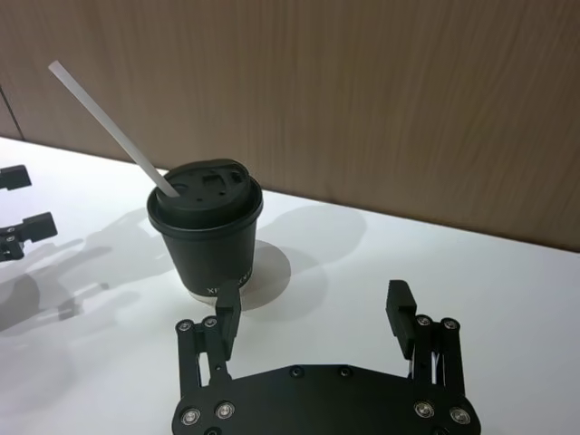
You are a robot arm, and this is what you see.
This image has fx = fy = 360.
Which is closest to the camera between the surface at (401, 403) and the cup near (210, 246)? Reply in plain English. I'd say the surface at (401, 403).
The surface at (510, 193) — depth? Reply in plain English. The camera is 36.1 cm from the surface at (510, 193).
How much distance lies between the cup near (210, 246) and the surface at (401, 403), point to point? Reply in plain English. approx 18.2 cm
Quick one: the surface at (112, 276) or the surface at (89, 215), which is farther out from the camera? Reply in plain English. The surface at (89, 215) is further away.
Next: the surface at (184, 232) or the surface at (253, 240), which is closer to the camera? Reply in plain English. The surface at (184, 232), it seems.
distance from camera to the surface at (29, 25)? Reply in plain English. Roughly 43.9 cm from the viewpoint.
